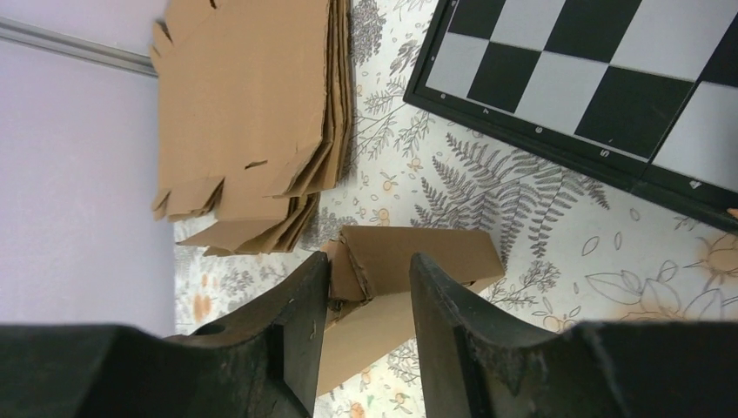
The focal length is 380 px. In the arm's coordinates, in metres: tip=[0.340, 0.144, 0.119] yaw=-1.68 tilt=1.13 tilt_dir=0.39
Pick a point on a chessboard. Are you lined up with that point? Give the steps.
Chessboard: at (595, 82)
Going straight down, the gripper lands at: (370, 259)
Offset right in the image ~ 0.055 m
Offset up in the image ~ 0.084 m
Image right, in the arm's axes = (cos(yaw), sin(yaw)) = (cos(-1.68), sin(-1.68)) = (-0.109, -0.994)
Image up, in the arm's axes = (-sin(yaw), cos(yaw)) = (0.994, -0.109)
Move = offset right * image right + offset up * image up = 0.055 * (-0.109, -0.994) + 0.084 * (0.994, -0.109) = (0.078, -0.064) m
New position = tip + move = (0.340, 0.144) + (0.078, -0.064) = (0.418, 0.080) m
Distance to move = sqrt(0.078**2 + (-0.064)**2) = 0.101 m
Lined up (within 0.02 m)? 0.101 >= 0.02, so no
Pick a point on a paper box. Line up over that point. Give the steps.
Paper box: at (383, 313)
Going straight down, the gripper lands at: (370, 259)
Offset right in the image ~ -0.008 m (measured parallel to the ground, though from here the point appears right of the landing spot)
Offset up in the image ~ -0.025 m
Image right, in the arm's axes = (cos(yaw), sin(yaw)) = (cos(-1.68), sin(-1.68)) = (-0.109, -0.994)
Image up, in the arm's axes = (-sin(yaw), cos(yaw)) = (0.994, -0.109)
Move = offset right * image right + offset up * image up = -0.008 * (-0.109, -0.994) + (-0.025) * (0.994, -0.109) = (-0.024, 0.011) m
New position = tip + move = (0.340, 0.144) + (-0.024, 0.011) = (0.316, 0.155) m
Distance to move = sqrt((-0.024)**2 + 0.011**2) = 0.026 m
Lined up already (within 0.02 m)? 0.026 >= 0.02, so no
